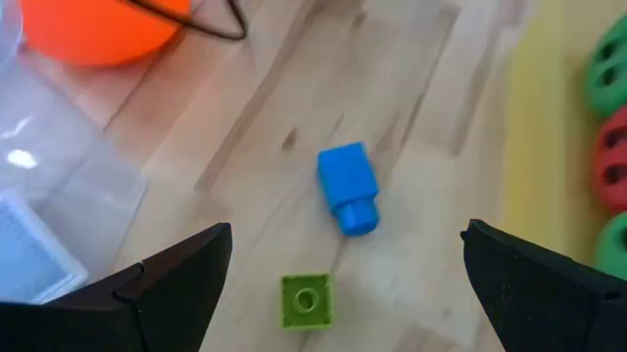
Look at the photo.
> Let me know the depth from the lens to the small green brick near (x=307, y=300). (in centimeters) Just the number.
19.4
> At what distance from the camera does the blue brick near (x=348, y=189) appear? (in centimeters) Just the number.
20.7
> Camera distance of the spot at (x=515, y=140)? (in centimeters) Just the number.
25.6
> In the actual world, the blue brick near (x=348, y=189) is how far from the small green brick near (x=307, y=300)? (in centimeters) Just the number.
7.4
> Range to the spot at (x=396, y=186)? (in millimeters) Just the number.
242
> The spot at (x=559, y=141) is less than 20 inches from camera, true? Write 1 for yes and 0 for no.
1
